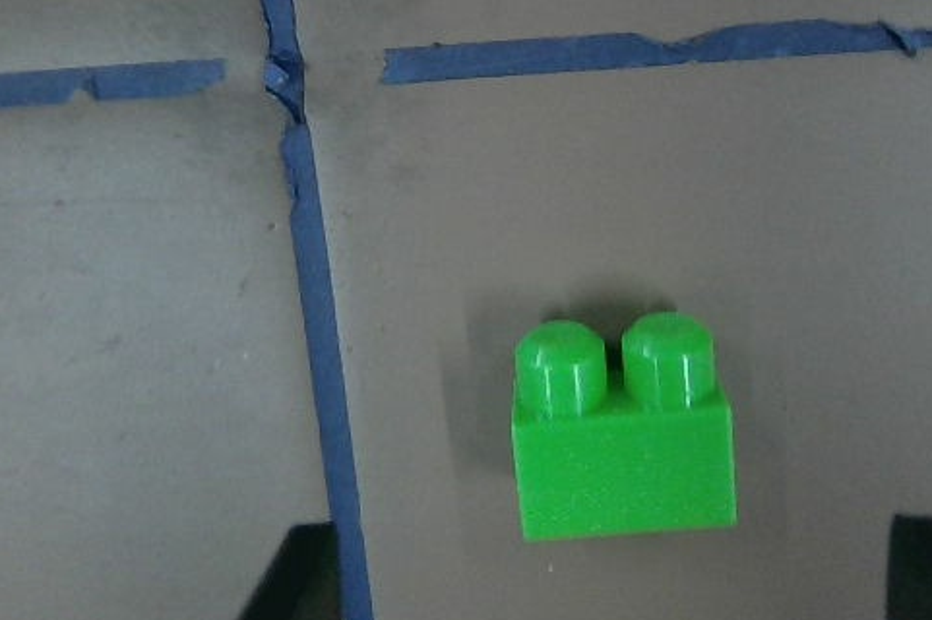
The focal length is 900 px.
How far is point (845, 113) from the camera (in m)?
0.260
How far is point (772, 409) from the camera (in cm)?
28.6
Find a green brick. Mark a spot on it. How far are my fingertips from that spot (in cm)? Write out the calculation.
Where the fingertips would meet: pixel (611, 545), depth ≈ 16.0 cm
Green brick: pixel (619, 452), depth ≈ 25.7 cm
Forward = object depth - fingertip depth = 25.7 - 16.0 = 9.7 cm
Right of the fingertips ≈ 0.9 cm
Down from the fingertips ≈ 1.0 cm
Total distance = sqrt(forward^2 + right^2 + down^2) = sqrt(9.7^2 + 0.9^2 + 1.0^2) = 9.8 cm
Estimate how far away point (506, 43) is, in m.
0.255
